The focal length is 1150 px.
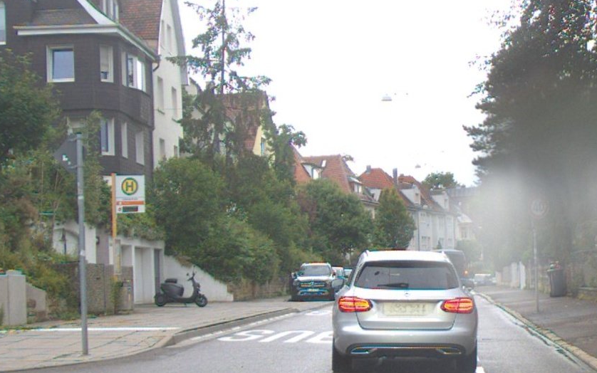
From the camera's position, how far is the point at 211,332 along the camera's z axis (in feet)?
71.5

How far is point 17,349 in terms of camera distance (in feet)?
58.4

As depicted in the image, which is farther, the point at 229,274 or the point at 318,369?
the point at 229,274

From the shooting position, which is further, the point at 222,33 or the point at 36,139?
the point at 222,33

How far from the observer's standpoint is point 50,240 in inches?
1217

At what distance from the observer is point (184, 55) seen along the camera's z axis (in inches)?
2543

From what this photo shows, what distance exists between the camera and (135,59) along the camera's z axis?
2150 inches

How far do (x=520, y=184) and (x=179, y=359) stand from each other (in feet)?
203

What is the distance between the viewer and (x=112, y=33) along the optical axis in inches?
2027

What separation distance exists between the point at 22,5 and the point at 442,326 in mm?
42700

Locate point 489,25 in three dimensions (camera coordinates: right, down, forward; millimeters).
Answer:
(3658, -2955, 22019)

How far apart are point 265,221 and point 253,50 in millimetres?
8354

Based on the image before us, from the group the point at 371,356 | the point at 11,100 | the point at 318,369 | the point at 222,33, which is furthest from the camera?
the point at 222,33

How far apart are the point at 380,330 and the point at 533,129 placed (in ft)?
38.0

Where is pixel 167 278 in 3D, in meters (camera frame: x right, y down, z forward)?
(-5.46, 3.72, 49.68)

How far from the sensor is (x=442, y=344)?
1282 centimetres

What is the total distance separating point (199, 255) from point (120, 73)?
869cm

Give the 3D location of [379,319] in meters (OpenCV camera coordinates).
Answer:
(0.90, 1.43, 12.93)

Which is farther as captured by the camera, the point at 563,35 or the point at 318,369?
the point at 563,35

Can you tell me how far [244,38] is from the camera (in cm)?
5797

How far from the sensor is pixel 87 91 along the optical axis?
51683 millimetres

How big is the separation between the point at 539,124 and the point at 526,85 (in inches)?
56.7

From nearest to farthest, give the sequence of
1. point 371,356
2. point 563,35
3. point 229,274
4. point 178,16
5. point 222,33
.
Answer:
point 371,356
point 563,35
point 229,274
point 222,33
point 178,16
